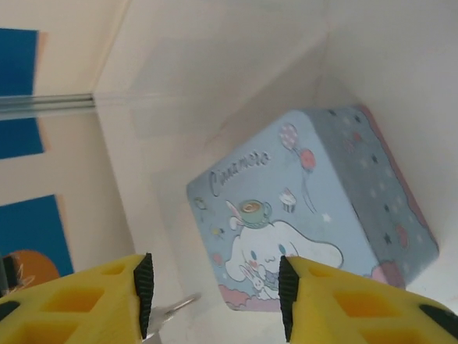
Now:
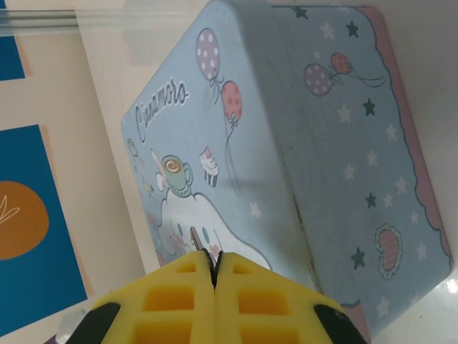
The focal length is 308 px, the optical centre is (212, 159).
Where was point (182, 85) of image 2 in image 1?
[265, 154]
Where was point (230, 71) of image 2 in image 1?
[306, 144]
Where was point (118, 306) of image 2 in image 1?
on the gripper
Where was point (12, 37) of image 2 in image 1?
[33, 119]
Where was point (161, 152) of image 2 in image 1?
[237, 200]
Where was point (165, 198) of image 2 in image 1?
[239, 235]
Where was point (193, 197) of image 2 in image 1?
[271, 225]
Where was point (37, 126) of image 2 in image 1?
[52, 196]
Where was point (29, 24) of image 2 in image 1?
[48, 110]
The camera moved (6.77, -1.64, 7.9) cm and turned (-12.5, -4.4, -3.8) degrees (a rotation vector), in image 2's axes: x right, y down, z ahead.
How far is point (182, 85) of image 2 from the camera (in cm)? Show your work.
Same point in image 1: (265, 154)
Lens distortion: small
With the camera's turn undone = (265, 154) rotated by (12.5, 4.4, 3.8) degrees = (294, 89)
Shift in x = 294 - 182 = 112 px
Pixels from centre = 294 - 212 = 82 px
Depth = (focal length · move right - pixels from centre · move ahead) / shift = (308 · 6.77 - 82 · 7.9) / 112 = (2085.16 - 647.8) / 112 = 1437.36 / 112 = 12.8 cm
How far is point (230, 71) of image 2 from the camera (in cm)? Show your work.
Same point in image 1: (306, 144)
Lens distortion: small
With the camera's turn undone = (306, 144) rotated by (12.5, 4.4, 3.8) degrees = (339, 81)
Shift in x = 339 - 230 = 109 px
Pixels from centre = 339 - 212 = 127 px
Depth = (focal length · move right - pixels from centre · move ahead) / shift = (308 · 6.77 - 127 · 7.9) / 109 = (2085.16 - 1003.3) / 109 = 1081.86 / 109 = 9.9 cm
